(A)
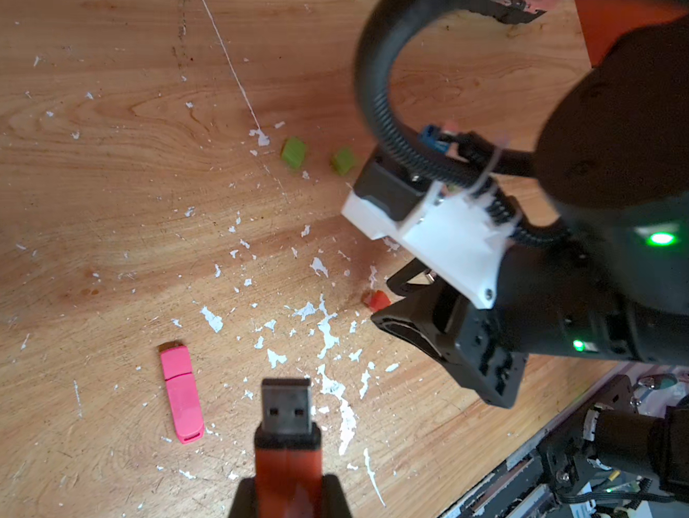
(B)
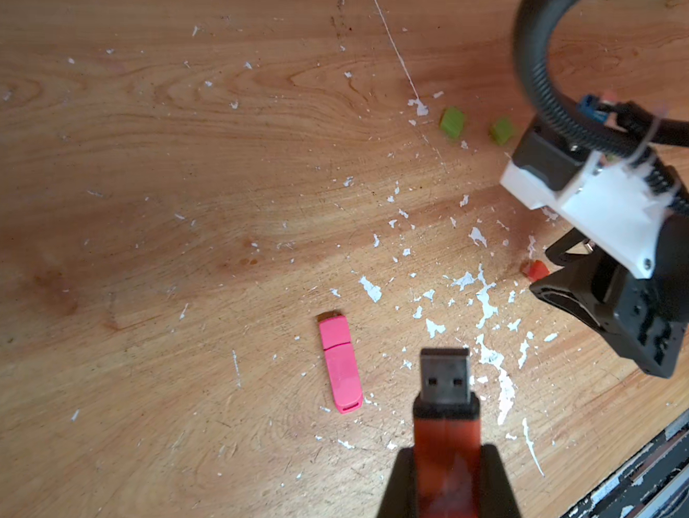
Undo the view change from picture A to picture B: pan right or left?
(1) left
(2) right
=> 2
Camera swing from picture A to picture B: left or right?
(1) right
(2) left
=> 2
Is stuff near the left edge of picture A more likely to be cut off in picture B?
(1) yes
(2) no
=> 2
